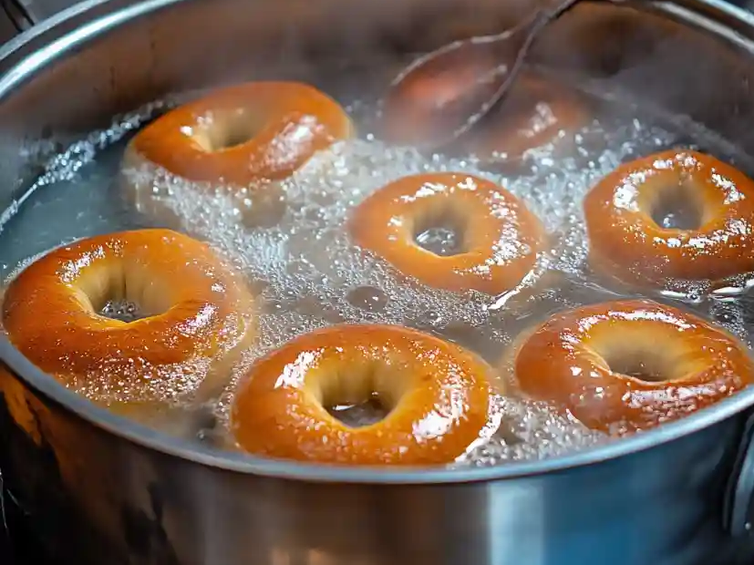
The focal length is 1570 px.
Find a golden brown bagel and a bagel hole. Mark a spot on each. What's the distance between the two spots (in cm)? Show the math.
Golden brown bagel: at (357, 374), depth ≈ 63.3 cm
Bagel hole: at (639, 364), depth ≈ 66.0 cm
Gap in the image plane ≈ 11.7 cm
Depth gap = 66.0 − 63.3 = 2.7 cm
Distance = √(gap in the image plane² + depth gap²) = √(11.7² + 2.7²) = 12.0 cm
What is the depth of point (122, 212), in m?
0.756
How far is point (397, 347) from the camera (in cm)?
63.4
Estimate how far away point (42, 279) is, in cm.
67.3
